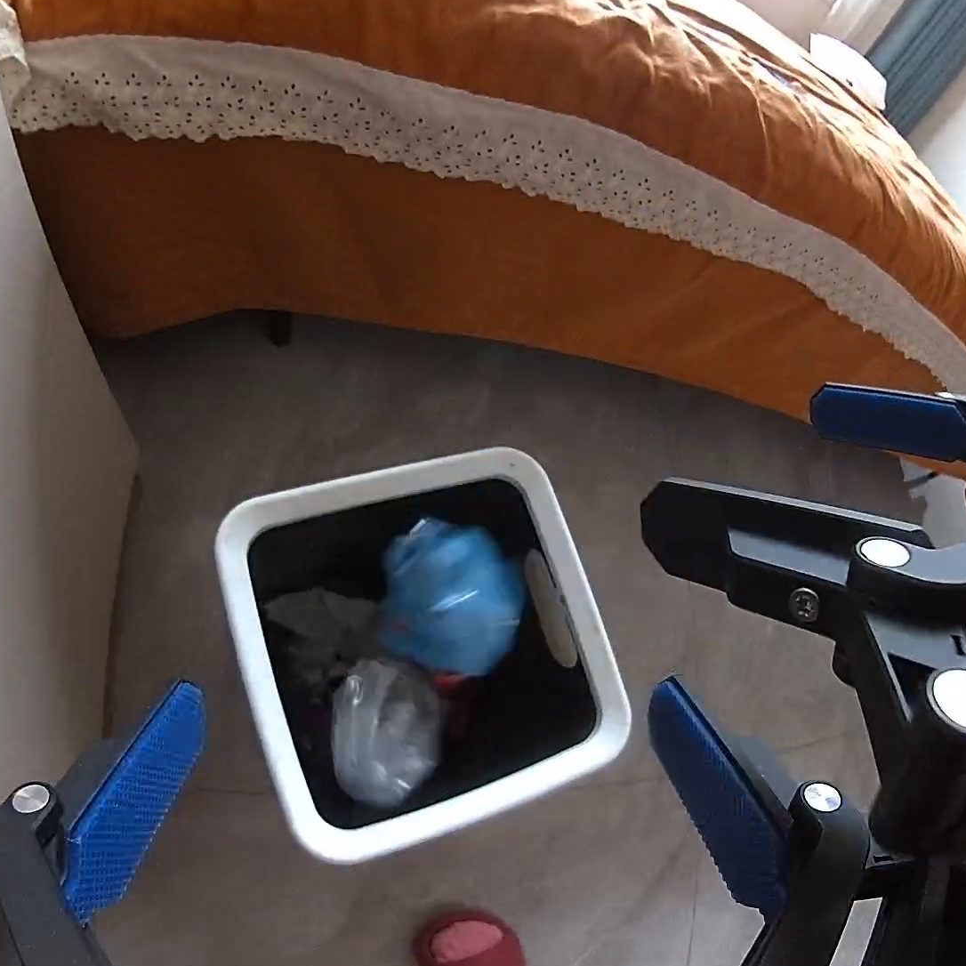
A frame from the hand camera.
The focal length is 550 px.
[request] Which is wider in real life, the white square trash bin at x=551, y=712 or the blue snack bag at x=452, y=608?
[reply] white square trash bin
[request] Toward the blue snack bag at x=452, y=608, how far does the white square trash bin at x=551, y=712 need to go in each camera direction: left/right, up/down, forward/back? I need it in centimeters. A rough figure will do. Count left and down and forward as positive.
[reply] (7, -8, -5)
